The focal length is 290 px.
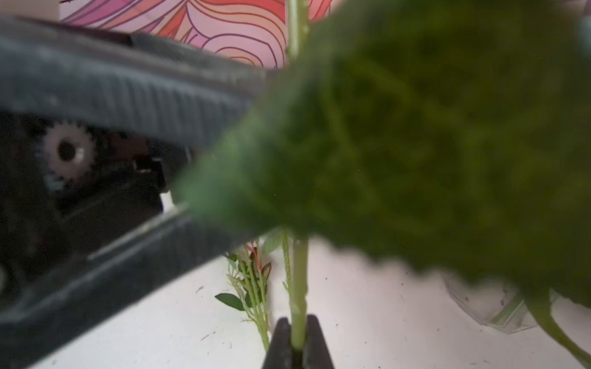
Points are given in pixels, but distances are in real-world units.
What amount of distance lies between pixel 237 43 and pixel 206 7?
4.15 inches

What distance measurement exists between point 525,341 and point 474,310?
0.06m

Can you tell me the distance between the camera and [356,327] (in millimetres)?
353

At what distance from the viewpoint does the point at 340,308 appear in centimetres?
36.6

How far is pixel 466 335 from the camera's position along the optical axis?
0.34 metres

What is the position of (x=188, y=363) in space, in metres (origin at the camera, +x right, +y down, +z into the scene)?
(-0.119, 0.187, 0.334)

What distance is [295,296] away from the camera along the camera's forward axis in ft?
0.24

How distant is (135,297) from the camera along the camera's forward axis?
0.07 metres

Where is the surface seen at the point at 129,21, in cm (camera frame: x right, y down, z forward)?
(-28.7, -26.5, 48.6)

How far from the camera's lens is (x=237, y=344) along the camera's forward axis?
0.34 m

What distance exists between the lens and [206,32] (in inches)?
23.17

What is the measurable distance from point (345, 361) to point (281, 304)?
96 mm

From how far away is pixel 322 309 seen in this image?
0.36 m

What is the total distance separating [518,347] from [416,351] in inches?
4.73

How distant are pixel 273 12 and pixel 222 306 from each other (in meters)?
0.61

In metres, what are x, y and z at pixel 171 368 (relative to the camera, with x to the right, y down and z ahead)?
(-0.137, 0.190, 0.332)

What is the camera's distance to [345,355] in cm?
33.5
